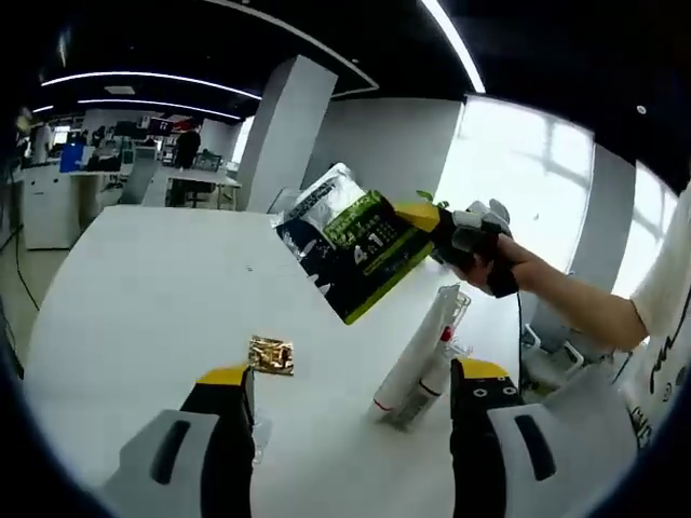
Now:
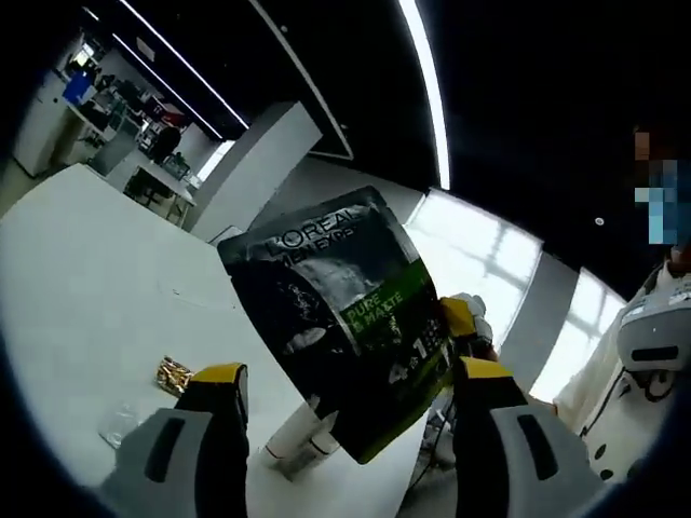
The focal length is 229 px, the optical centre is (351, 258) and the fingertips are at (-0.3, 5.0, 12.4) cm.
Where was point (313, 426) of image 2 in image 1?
[422, 367]
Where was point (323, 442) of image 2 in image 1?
[435, 383]
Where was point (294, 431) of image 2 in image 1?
[401, 376]
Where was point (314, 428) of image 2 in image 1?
[423, 369]
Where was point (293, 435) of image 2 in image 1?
[400, 382]
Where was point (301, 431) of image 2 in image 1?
[408, 375]
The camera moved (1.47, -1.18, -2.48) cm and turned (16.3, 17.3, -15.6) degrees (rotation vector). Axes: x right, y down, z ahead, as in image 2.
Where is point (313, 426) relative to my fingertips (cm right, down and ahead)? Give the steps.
Same point in image 1: (422, 367)
Lens distortion: too large to triangulate
Depth by eye: about 19.0 cm
Right of the camera: about -3.9 cm
Down from the camera: about 17.7 cm
From the fingertips = (right, down, depth) - fingertips = (-3.9, 17.7, 19.0) - (-0.3, 5.0, 12.4) = (-3.6, 12.7, 6.6) cm
Would closing now pinch that exact spot? no
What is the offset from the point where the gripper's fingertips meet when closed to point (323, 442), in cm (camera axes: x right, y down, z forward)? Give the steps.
Same point in image 1: (435, 383)
Lens distortion: too large to triangulate
Depth by eye: about 18.1 cm
Right of the camera: about -2.9 cm
Down from the camera: about 19.4 cm
From the fingertips = (right, down, depth) - fingertips = (-2.9, 19.4, 18.1) - (-0.3, 5.0, 12.4) = (-2.6, 14.4, 5.7) cm
Would closing now pinch that exact spot? no
